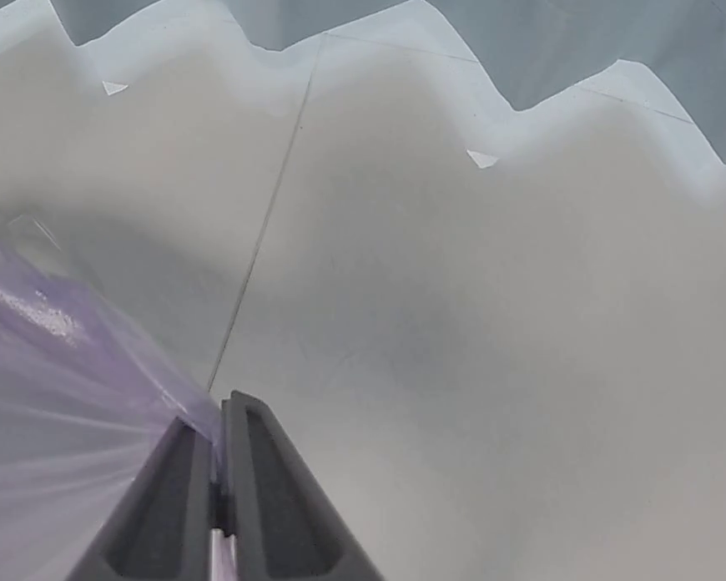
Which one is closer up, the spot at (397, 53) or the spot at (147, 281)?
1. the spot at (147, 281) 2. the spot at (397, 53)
1.

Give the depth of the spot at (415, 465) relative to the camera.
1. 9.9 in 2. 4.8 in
1.

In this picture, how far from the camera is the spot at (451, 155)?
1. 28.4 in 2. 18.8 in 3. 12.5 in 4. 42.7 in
3.

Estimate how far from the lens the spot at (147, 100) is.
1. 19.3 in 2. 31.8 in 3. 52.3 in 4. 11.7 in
4.

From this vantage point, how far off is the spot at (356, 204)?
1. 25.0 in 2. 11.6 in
2.

